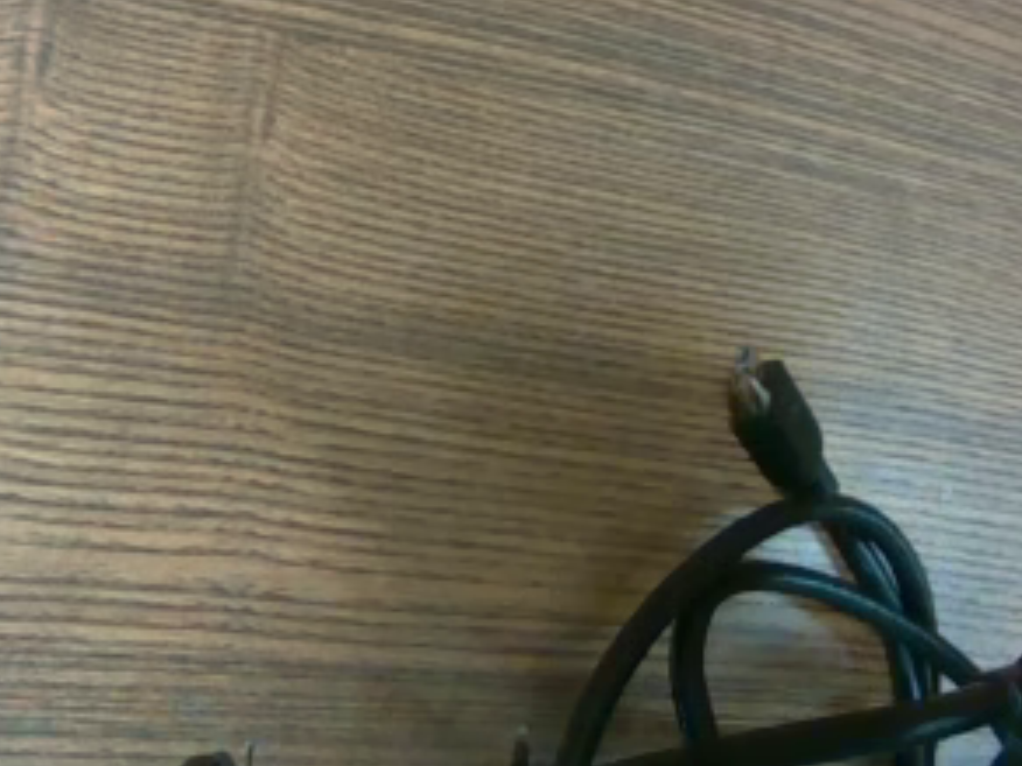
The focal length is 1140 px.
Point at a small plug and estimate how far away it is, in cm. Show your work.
Pixel: (768, 414)
Opposite edges: (739, 356), (807, 493)
Size in pixels = sqrt((807 - 739)**2 + (493 - 356)**2) = 153 px
Physical size ~ 3.0 cm
Depth = focal length * physical size / size in pixels = 1140 * 3.0 / 153 = 22.4 cm
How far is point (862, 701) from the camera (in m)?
0.227
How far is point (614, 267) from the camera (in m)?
0.208
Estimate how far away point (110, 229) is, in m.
0.178
